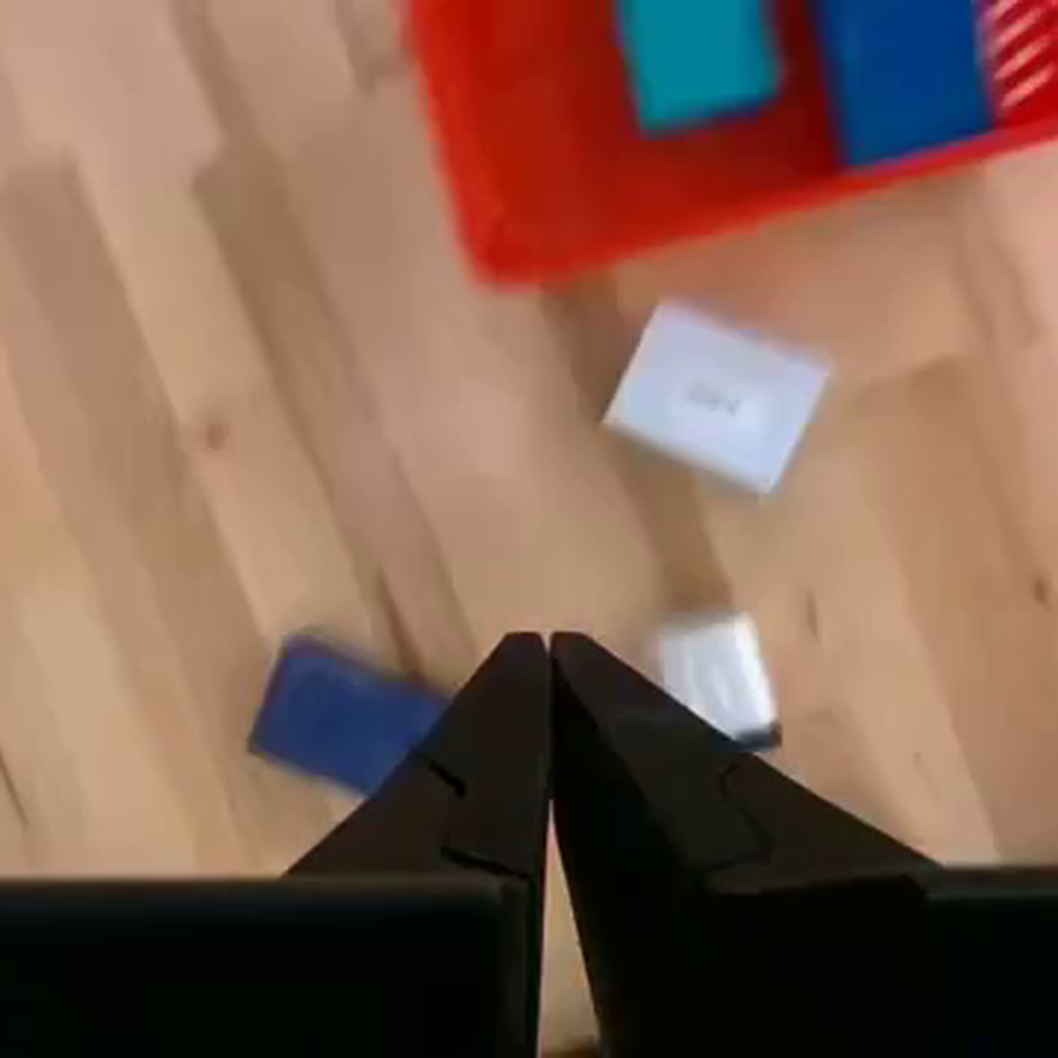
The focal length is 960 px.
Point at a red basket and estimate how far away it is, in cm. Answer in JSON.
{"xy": [577, 192], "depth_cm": 26.3}
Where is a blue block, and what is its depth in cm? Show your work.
Location: (903, 54)
Edges: (829, 85), (983, 62)
Span in the image = sqrt((983 - 829)^2 + (85 - 62)^2) = 156 px
True span: about 3.5 cm
Depth = focal length * true span / span in the image = 960 * 3.5 / 156 = 21.5 cm
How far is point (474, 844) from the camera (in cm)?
6.1
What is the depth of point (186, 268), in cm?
28.4
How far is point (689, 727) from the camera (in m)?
0.080
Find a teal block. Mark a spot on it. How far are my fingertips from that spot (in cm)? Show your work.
Where the fingertips would meet: pixel (563, 681), depth: about 10.9 cm
Teal block: pixel (695, 42), depth: about 22.9 cm
Ahead = object depth - fingertip depth = 22.9 - 10.9 = 12.0 cm
Right of the fingertips: about 4.3 cm
Down from the fingertips: about -13.3 cm
Distance = sqrt(ahead^2 + right^2 + down^2) = sqrt(12.0^2 + 4.3^2 + (-13.3)^2) = 18.4 cm
